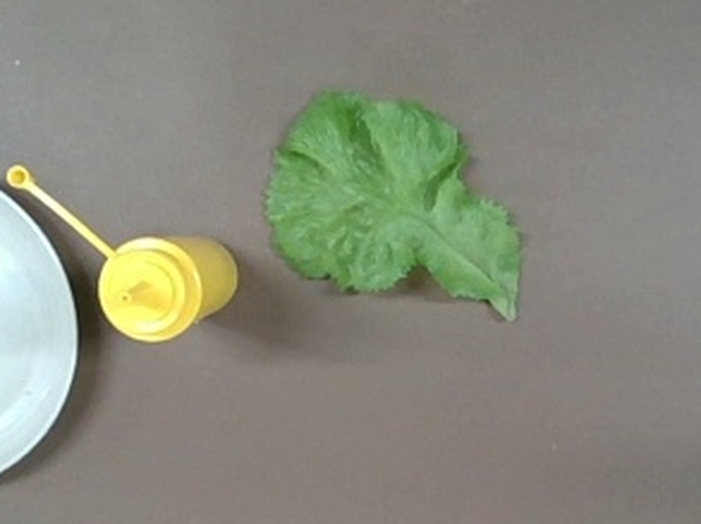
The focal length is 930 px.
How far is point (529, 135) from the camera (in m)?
0.55
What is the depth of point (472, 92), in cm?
54.6
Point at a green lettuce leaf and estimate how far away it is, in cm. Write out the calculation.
Position in the image: (372, 204)
Edges: (274, 178), (508, 217)
Apparent size = √((508 − 274)² + (217 − 178)²) = 237 px
True size ≈ 14.1 cm
Distance = focal length × true size ÷ apparent size = 930 × 14.1 ÷ 237 = 55.3 cm
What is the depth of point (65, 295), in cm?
54.2
